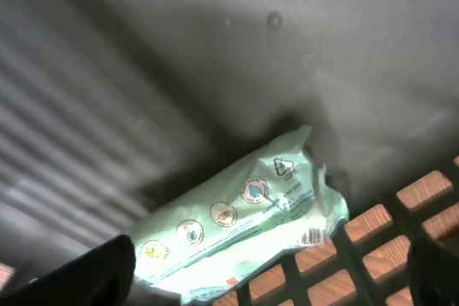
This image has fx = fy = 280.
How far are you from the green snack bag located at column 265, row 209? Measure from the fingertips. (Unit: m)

0.033 m in a straight line.

